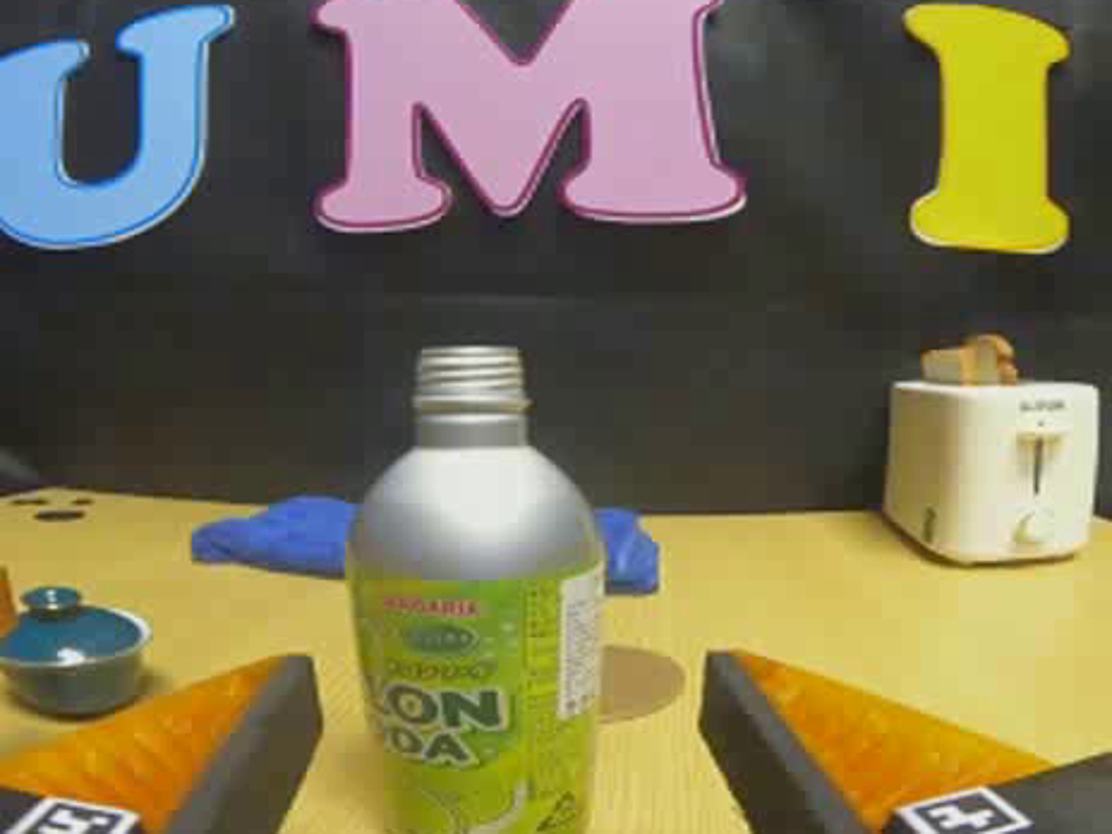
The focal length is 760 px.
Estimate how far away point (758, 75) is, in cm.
57.8
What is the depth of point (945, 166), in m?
0.564
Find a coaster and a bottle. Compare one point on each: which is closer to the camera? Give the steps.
Coaster: at (643, 681), depth ≈ 34.7 cm
Bottle: at (475, 633), depth ≈ 16.6 cm
Depths: 16.6 < 34.7
Closer to the camera: bottle
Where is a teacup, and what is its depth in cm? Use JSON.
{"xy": [70, 655], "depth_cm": 27.2}
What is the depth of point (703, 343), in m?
0.640
